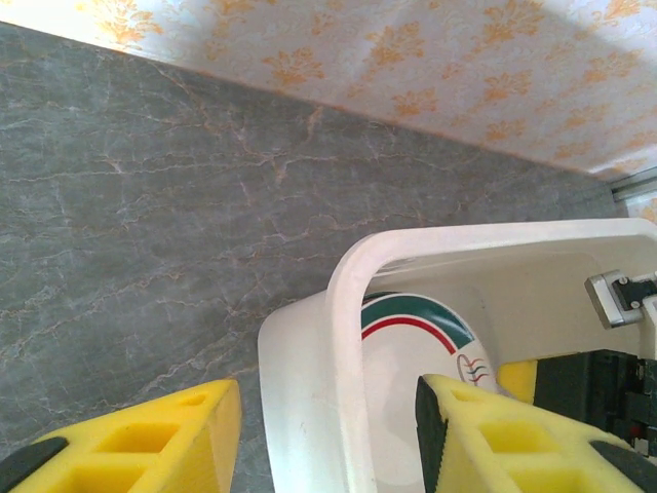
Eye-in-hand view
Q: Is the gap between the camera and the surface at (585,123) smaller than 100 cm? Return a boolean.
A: True
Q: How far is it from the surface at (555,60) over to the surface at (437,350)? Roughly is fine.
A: Somewhere around 29 cm.
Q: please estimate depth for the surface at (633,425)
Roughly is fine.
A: The camera is 26 cm from the surface at (633,425).
